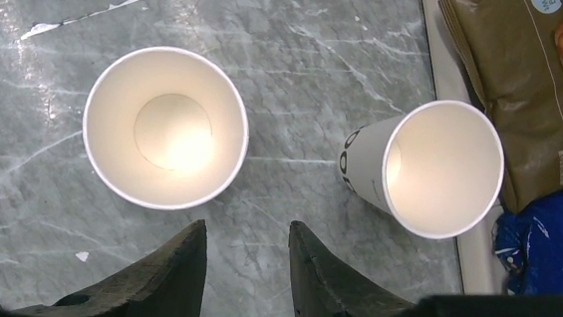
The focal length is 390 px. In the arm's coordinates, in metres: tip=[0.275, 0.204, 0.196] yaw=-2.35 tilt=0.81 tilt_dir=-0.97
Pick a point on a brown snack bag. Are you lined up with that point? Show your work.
Brown snack bag: pixel (503, 24)
Going straight down, the gripper lands at: (215, 184)
Gap right in the picture ~ 0.219 m
Gap up in the picture ~ 0.127 m
Picture right, in the arm's axes = (cos(yaw), sin(yaw)) = (cos(-2.35), sin(-2.35)) = (-0.703, -0.711)
Picture up, in the arm's axes = (-sin(yaw), cos(yaw)) = (0.711, -0.703)
Move = gap right * picture right + gap up * picture up = 0.219 * (-0.703, -0.711) + 0.127 * (0.711, -0.703) = (-0.064, -0.245) m
Goal = tip + move = (0.275, 0.204) + (-0.064, -0.245) = (0.211, -0.041) m
Length of the move = sqrt((-0.064)**2 + (-0.245)**2) = 0.253 m
Lined up (within 0.02 m)? 0.253 >= 0.02, so no
